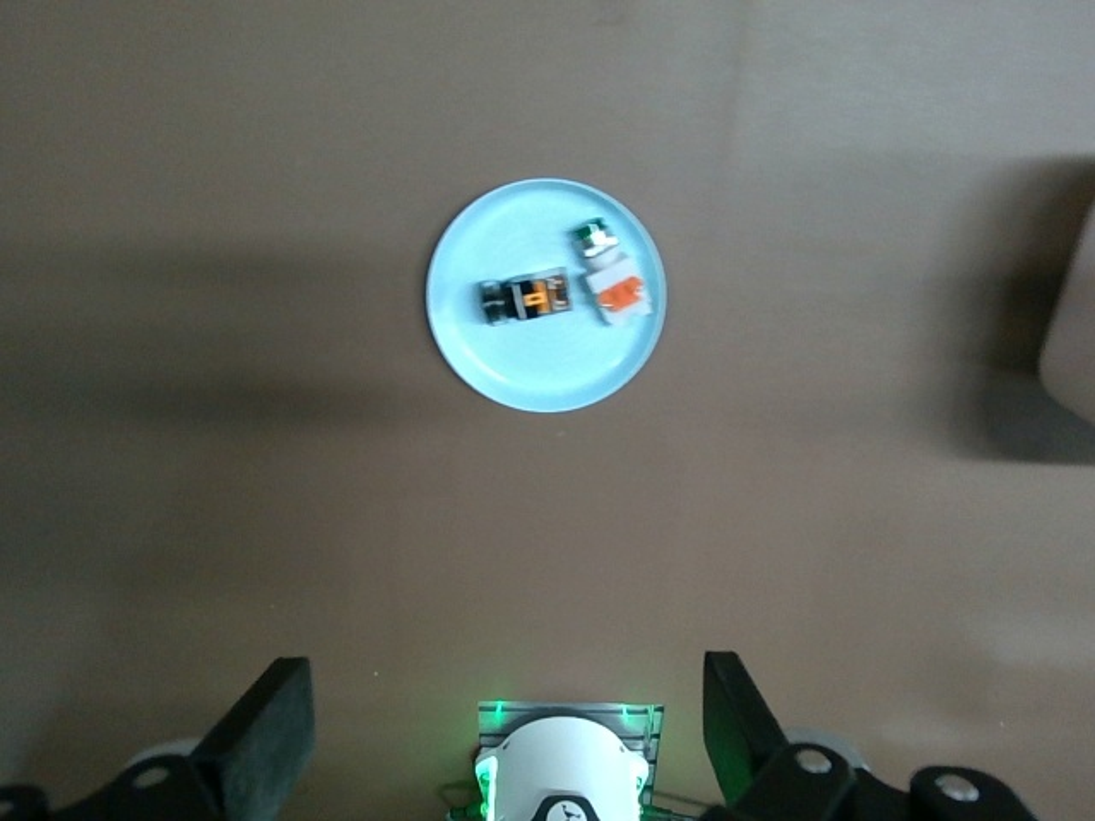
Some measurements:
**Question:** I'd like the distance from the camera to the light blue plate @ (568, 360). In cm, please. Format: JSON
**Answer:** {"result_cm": 55.0}

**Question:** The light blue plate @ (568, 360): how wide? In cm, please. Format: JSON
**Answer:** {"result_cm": 18.7}

